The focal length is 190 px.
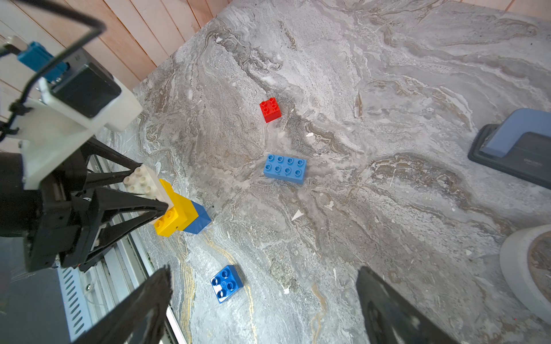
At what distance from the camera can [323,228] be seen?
0.911ft

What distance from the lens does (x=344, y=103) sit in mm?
350

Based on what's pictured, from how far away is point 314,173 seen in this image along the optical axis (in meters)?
0.31

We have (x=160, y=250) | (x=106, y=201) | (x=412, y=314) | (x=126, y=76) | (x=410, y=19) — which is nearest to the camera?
(x=412, y=314)

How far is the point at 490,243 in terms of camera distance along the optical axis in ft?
0.74

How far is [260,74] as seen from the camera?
1.430ft

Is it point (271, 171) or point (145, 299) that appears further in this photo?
point (271, 171)

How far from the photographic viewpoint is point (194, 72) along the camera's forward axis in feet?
1.66

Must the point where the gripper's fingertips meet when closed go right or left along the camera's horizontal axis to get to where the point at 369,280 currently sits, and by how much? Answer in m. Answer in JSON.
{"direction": "right", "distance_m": 0.045}

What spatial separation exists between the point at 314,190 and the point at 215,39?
19.27 inches

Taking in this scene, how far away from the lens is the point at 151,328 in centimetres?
8.1

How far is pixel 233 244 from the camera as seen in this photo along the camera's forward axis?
0.989 feet

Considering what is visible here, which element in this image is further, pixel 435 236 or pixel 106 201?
pixel 435 236

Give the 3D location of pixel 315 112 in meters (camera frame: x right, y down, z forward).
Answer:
(0.094, -0.100, 0.359)

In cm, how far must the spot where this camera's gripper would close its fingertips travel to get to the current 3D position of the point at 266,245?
20.1

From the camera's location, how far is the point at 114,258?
1.133 feet

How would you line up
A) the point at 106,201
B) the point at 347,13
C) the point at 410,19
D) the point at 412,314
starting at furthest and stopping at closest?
1. the point at 347,13
2. the point at 410,19
3. the point at 106,201
4. the point at 412,314

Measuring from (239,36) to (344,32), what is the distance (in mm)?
266

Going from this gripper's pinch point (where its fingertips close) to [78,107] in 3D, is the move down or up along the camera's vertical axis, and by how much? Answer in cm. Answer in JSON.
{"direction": "up", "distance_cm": 9.0}

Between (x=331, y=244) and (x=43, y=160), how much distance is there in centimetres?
29.8

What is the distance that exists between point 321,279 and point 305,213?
0.277ft

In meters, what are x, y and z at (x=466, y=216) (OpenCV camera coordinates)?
(0.253, 0.055, 0.241)

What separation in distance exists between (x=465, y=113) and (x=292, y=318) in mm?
372

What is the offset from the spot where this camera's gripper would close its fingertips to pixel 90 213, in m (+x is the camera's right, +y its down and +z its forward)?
(-0.142, -0.017, 0.060)

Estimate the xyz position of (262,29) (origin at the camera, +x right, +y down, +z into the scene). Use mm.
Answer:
(-7, -339, 500)

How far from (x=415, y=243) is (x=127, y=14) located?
75.1 cm

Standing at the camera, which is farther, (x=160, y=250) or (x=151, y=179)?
(x=160, y=250)
